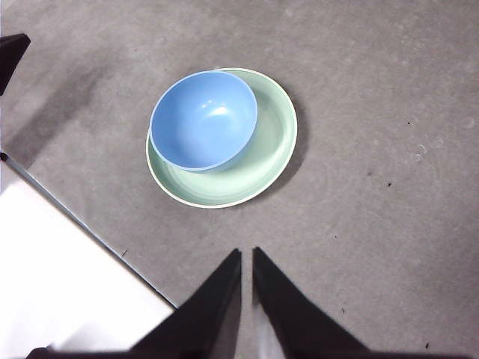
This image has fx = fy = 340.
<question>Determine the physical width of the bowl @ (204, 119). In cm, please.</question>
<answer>Just about 12.5 centimetres.</answer>
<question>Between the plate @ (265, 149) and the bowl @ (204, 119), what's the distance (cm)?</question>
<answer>Somewhere around 9.7 centimetres.</answer>
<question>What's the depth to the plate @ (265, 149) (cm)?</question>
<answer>The plate @ (265, 149) sits about 43.1 centimetres away.</answer>
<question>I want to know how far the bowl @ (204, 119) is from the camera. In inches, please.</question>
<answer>Roughly 18.1 inches from the viewpoint.</answer>
